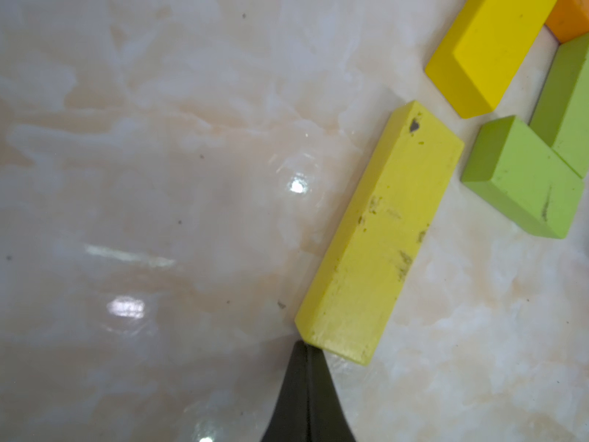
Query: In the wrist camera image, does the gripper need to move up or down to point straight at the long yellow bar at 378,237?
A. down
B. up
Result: B
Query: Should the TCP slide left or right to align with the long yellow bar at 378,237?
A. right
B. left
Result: A
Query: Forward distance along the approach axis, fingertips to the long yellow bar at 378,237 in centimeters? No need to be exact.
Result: 1 centimetre
